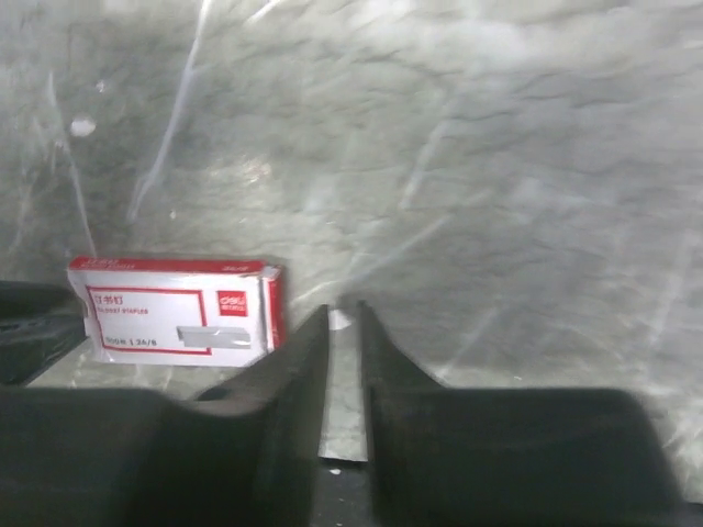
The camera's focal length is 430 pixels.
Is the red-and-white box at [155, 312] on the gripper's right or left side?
left

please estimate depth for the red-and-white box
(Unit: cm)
15.1 centimeters

